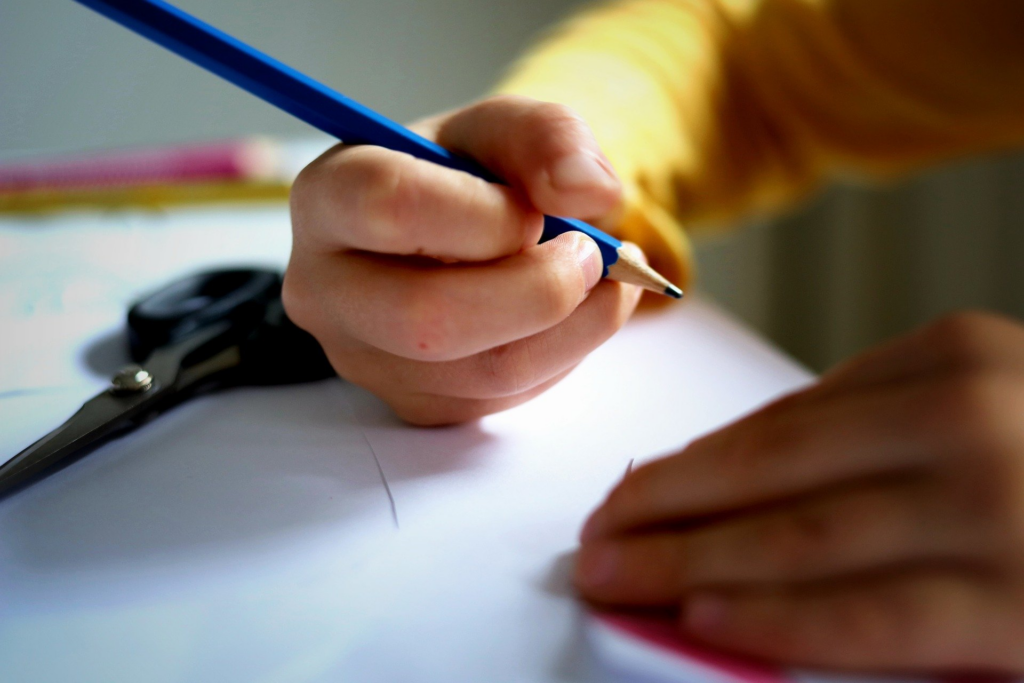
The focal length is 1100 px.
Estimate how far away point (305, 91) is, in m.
0.19
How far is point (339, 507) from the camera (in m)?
0.20
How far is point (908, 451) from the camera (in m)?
0.15
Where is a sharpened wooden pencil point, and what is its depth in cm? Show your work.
Location: (641, 274)
Edge pixels: (615, 261), (682, 296)
Apparent size = √((682 - 615)² + (296 - 261)²) = 76 px
Physical size ≈ 1.4 cm
Distance = focal length · physical size / apparent size = 1100 · 1.4 / 76 = 20.3 cm
